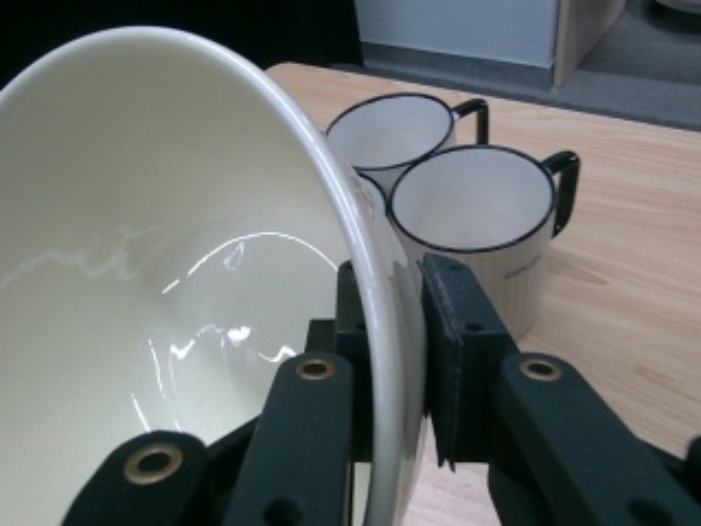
* **camera depth of the spot at pixel (496, 152):** 0.273 meters
* **the spot at pixel (658, 174) camera distance:** 0.363 meters
* **the spot at pixel (594, 86) → the spot at pixel (656, 130) length:** 1.245 meters
* **camera depth of the spot at pixel (594, 86):** 1.453 meters
* **the spot at pixel (656, 130) camera range:** 0.397 meters
* **the spot at pixel (677, 25) camera depth:** 1.572 meters
* **lens-to-spot at pixel (610, 86) distance:** 1.433 meters
